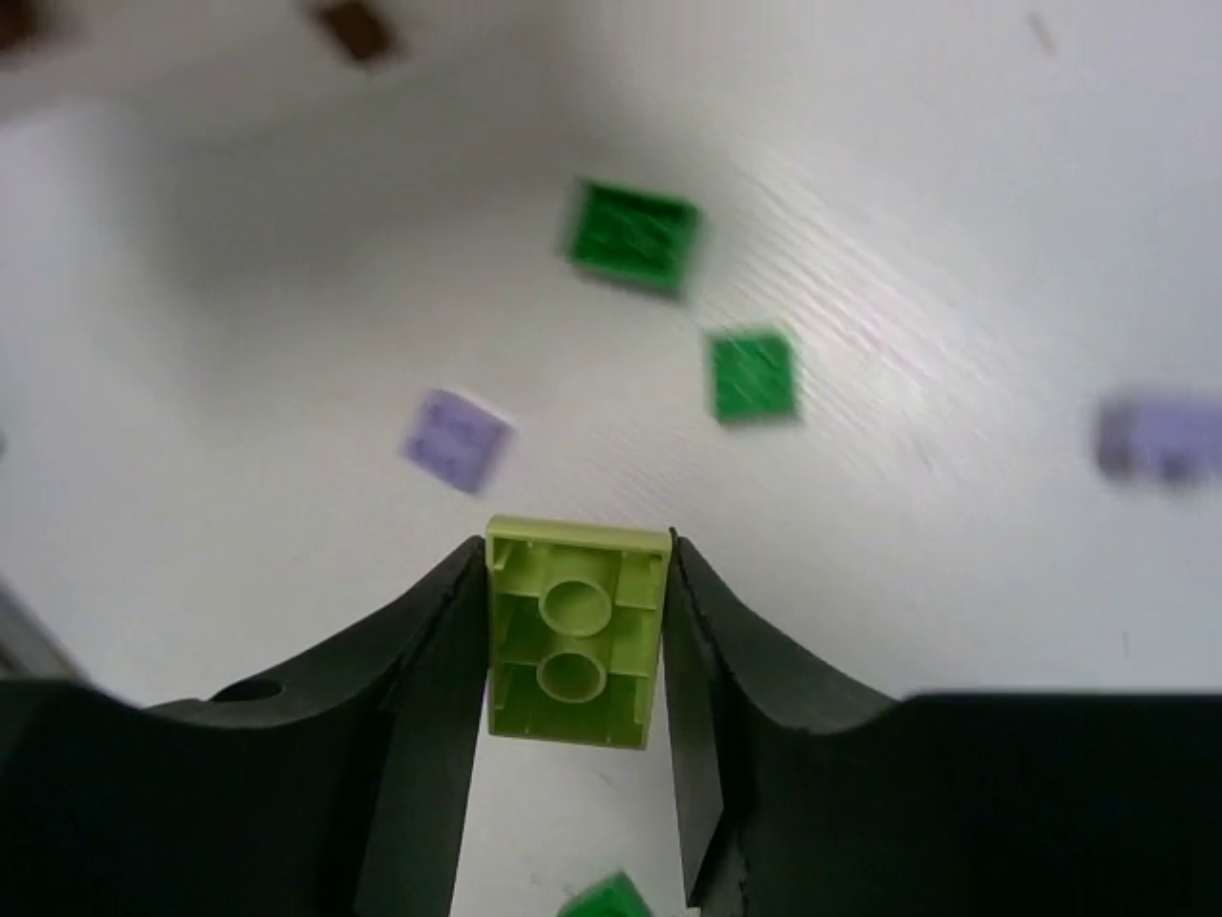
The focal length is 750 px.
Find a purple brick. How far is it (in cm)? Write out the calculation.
Position in the image: (455, 444)
Endpoints: (418, 420), (494, 461)
Size in the image = √((494 − 418)² + (461 − 420)²) = 86 px
Actual size ≈ 3.5 cm
Distance from the camera = focal length × actual size / size in the image = 750 × 3.5 / 86 = 30.5 cm
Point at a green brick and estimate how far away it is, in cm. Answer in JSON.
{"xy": [575, 591], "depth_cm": 13.7}
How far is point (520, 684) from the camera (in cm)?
14.5
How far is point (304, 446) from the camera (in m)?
0.345
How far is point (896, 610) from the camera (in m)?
0.272
